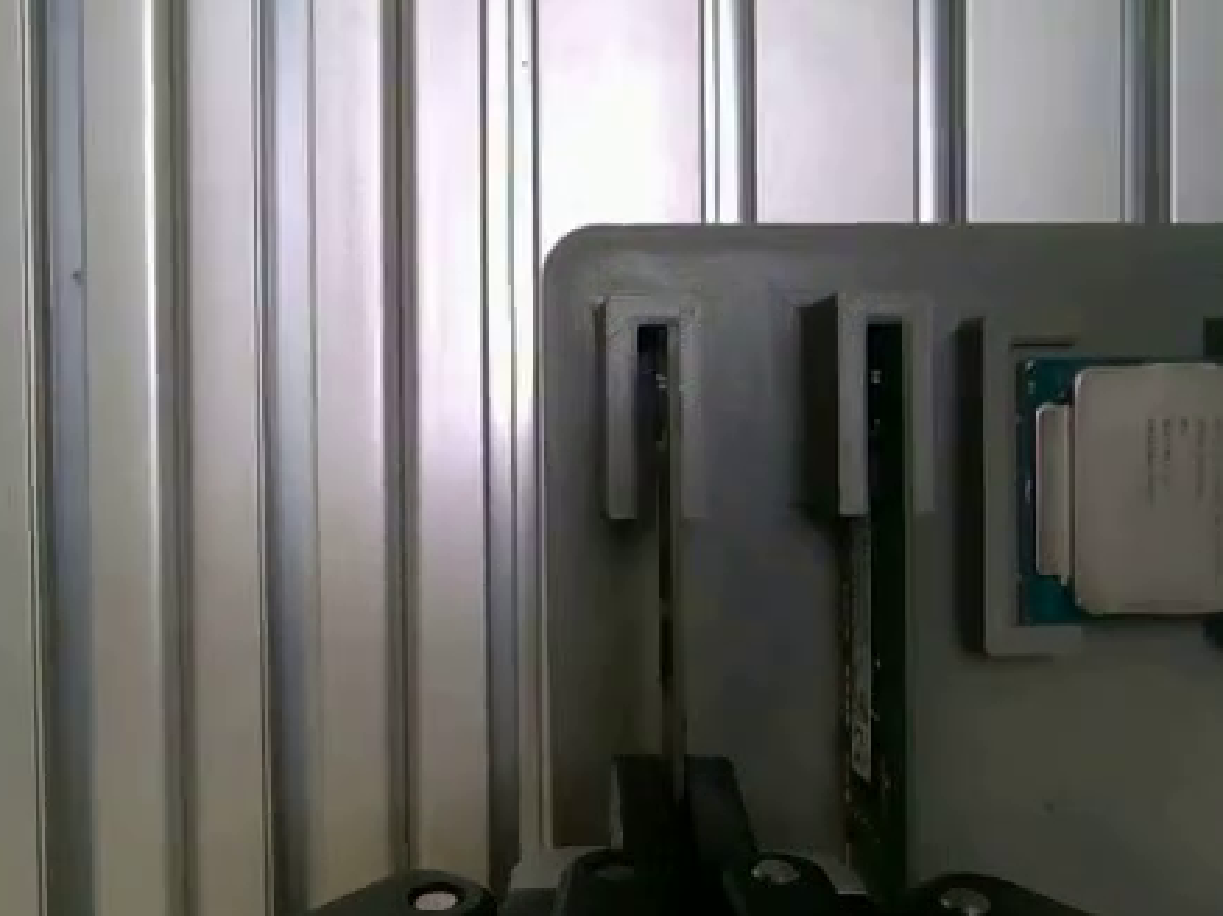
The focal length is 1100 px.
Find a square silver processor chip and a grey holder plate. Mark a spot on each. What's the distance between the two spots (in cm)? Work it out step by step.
Square silver processor chip: at (1182, 442), depth ~ 17.9 cm
Grey holder plate: at (1218, 797), depth ~ 19.3 cm
Difference across the image ~ 6.5 cm
Depth difference = 19.3 - 17.9 = 1.4 cm
Distance = sqrt(difference across the image**2 + depth difference**2) = sqrt(6.5**2 + 1.4**2) = 6.6 cm
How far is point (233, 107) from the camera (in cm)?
19.3
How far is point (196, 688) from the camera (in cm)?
19.3
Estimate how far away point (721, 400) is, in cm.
18.8
